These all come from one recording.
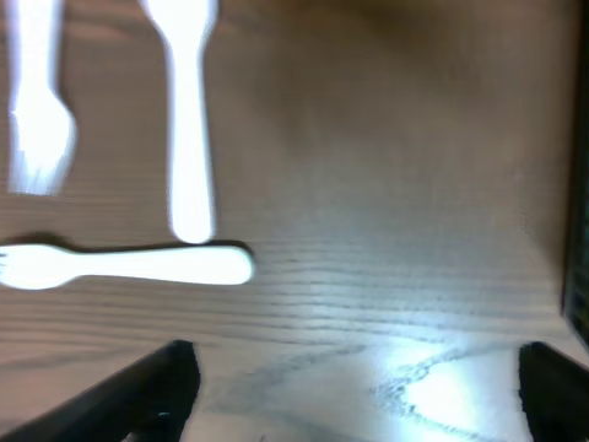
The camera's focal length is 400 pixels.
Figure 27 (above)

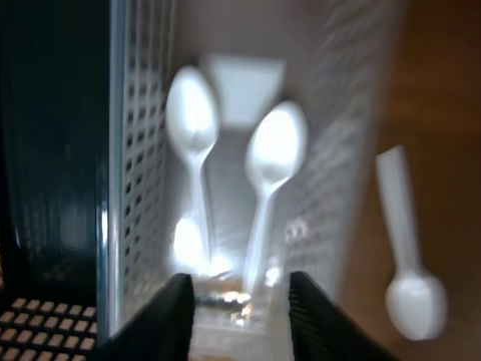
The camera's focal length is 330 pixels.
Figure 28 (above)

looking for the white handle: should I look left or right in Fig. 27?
left
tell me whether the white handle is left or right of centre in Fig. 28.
right
